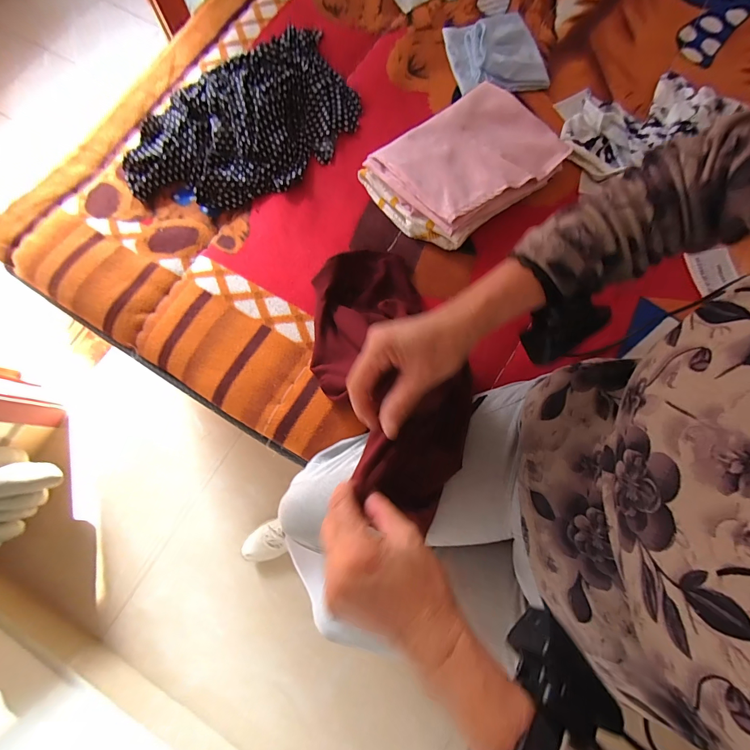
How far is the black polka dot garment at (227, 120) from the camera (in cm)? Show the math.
Edge pixels: (134, 196), (340, 74)
Actual size ≈ 36.9 cm
Size in pixels = √((340 - 134)² + (196 - 74)²) = 239 px
Focal length ≈ 360 px
Distance = focal length · actual size / size in pixels = 360 · 36.9 / 239 = 55.6 cm
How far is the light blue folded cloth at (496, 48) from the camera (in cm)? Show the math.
Edge pixels: (451, 69), (538, 47)
Actual size ≈ 15.0 cm
Size in pixels = √((538 - 451)² + (69 - 47)²) = 90 px
Distance = focal length · actual size / size in pixels = 360 · 15.0 / 90 = 60.0 cm
